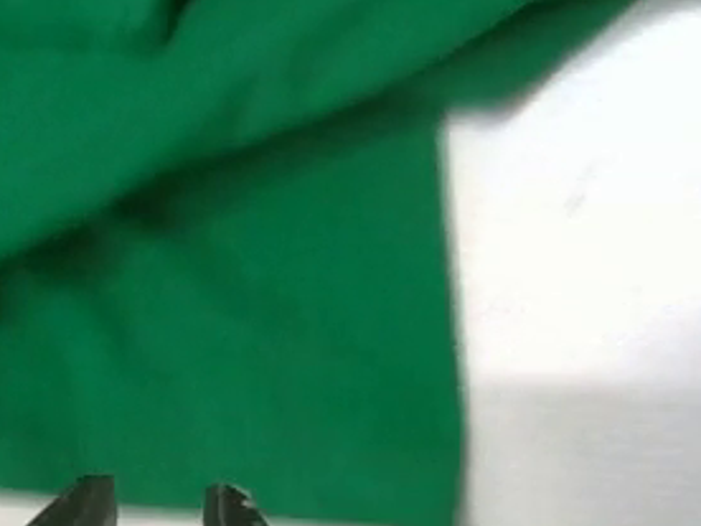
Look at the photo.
- camera-to-surface at (412, 506) distance: 9.6 inches
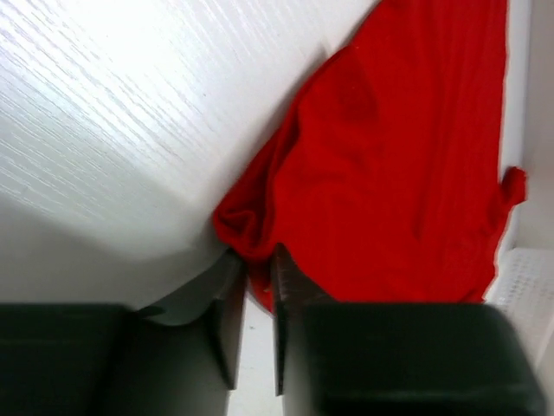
- camera-to-surface at (451, 182) distance: 12.2 inches
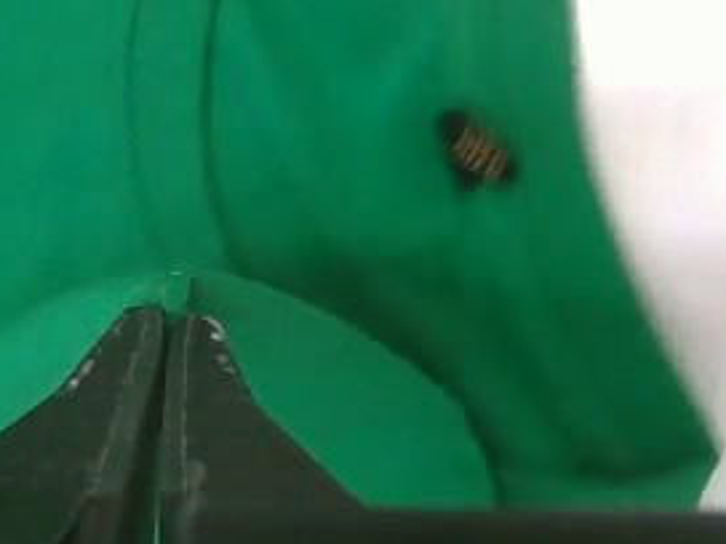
- camera-to-surface at (639, 414) distance: 9.2 inches
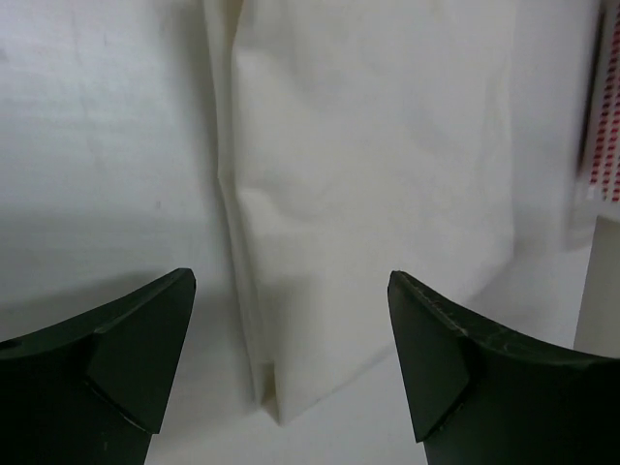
- camera-to-surface at (490, 425) distance: 2.7 inches
